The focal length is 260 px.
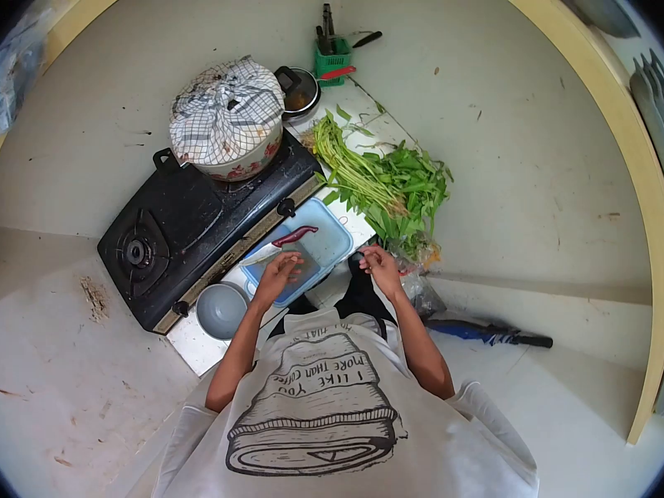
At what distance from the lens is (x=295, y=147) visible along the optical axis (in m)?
0.65

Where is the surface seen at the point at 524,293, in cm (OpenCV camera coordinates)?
(70.4, 15.5, 72.7)

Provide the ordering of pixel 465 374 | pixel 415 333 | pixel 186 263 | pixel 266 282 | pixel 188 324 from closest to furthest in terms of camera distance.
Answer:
pixel 415 333
pixel 266 282
pixel 186 263
pixel 188 324
pixel 465 374

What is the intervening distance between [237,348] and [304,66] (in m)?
0.87

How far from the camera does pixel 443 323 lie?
1335 mm

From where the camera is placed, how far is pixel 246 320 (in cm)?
48.1

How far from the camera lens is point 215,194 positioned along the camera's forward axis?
1.998 feet

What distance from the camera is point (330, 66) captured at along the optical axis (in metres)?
0.68

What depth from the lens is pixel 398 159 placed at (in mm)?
655

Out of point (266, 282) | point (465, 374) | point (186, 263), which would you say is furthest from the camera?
point (465, 374)

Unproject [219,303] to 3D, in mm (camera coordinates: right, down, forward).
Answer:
(-344, 165, 713)

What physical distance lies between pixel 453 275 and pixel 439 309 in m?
0.42

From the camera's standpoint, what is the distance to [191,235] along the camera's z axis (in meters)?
0.60

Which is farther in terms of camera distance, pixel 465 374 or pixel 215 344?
pixel 465 374

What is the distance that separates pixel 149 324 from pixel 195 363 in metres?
0.21

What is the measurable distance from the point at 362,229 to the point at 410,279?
37.09 inches

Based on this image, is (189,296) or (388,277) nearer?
(388,277)

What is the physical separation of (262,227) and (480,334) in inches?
40.56

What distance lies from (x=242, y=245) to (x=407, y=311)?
1.470 feet

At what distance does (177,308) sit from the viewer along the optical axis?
0.62m

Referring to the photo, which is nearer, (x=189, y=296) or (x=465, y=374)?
(x=189, y=296)

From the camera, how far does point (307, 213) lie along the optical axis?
2.467 ft

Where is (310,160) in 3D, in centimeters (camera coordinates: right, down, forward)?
(-5.6, -23.6, 65.3)
